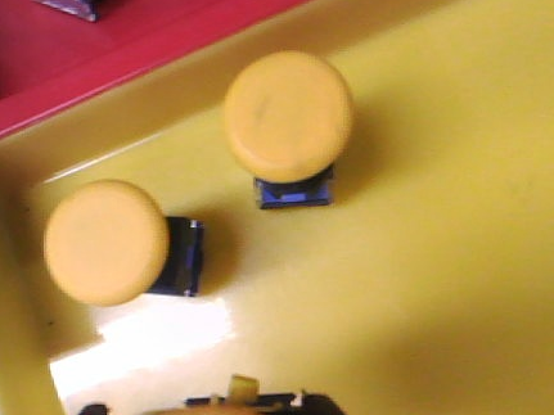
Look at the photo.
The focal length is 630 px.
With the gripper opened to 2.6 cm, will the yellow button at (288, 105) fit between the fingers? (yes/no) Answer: No
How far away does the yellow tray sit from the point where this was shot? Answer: 24.2 cm
